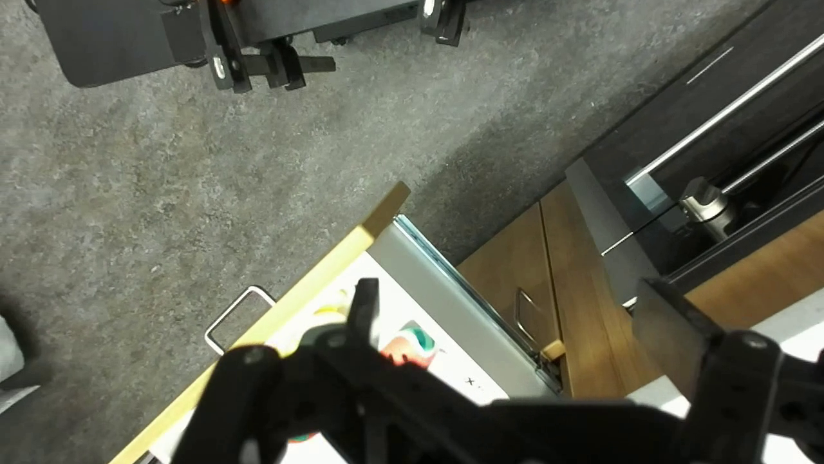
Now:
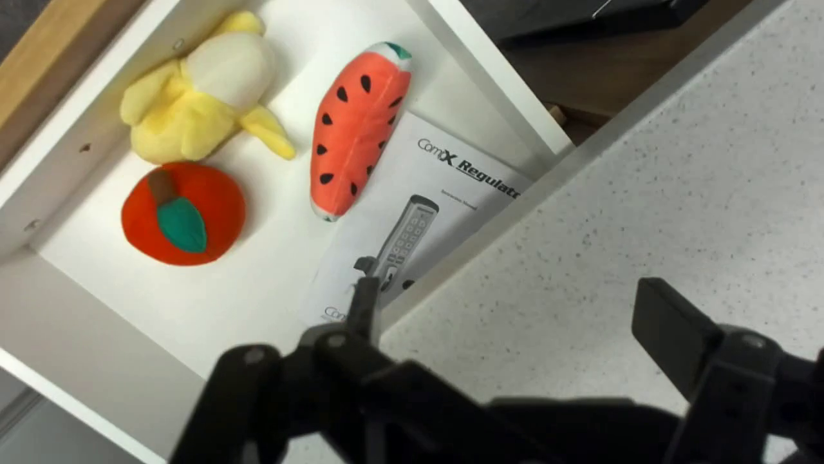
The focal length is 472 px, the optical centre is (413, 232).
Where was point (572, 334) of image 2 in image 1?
out of view
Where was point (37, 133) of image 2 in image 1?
hidden
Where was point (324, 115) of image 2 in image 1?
hidden
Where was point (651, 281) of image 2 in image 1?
on the gripper
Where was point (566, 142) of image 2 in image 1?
hidden
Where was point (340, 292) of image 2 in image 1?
hidden
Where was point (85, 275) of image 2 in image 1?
hidden
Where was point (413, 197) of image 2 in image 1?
hidden
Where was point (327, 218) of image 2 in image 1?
hidden
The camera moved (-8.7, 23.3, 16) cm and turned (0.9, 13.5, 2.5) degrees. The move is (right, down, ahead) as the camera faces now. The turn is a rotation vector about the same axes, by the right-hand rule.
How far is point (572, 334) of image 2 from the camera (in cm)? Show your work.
Same point in image 1: out of view, so can't triangulate
Estimated depth ≈ 26.0 cm
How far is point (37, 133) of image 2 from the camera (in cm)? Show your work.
Same point in image 1: hidden, so can't triangulate
Estimated depth ≈ 28.1 cm
